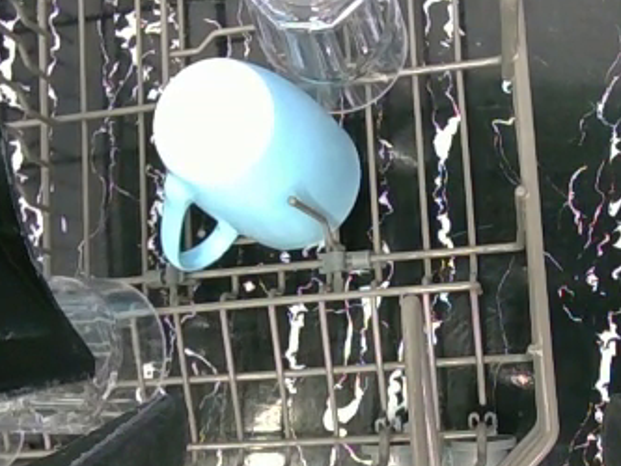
Input: depth of pixel (71, 0)
(in cm) Return JSON.
Output: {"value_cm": 55.6}
Input: Next: depth of pixel (17, 170) minus depth of pixel (580, 425). (in cm) Return JSON.
Output: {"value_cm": 14.5}
Input: Please tell me the depth of pixel (547, 383) as seen from the camera. (in cm) Return JSON.
Output: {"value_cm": 26.6}
Input: Which is closer: pixel (69, 86), pixel (579, 386)? Return JSON.
Output: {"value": "pixel (579, 386)"}
Input: what is distance of pixel (19, 0) to the camera
(in cm) Return JSON.
Output: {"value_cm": 56.6}
Input: How much distance lies between pixel (17, 170) and pixel (580, 425), point to point (cm)? Return JSON.
Output: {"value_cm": 41.7}
